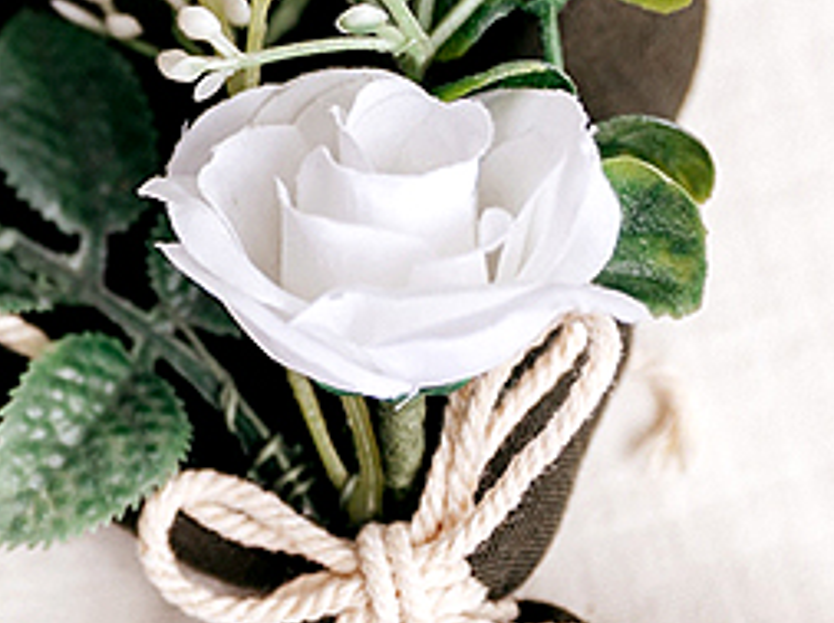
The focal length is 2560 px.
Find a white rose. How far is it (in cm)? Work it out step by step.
Pixel: (390, 229)
Edge pixels: (146, 189), (614, 242)
Size in pixels = √((614 − 146)² + (242 − 189)²) = 471 px
True size ≈ 4.1 cm
Depth = focal length × true size ÷ size in pixels = 2560 × 4.1 ÷ 471 = 22.3 cm
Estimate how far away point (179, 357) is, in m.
0.28
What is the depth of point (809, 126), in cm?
31.8
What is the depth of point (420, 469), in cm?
27.8
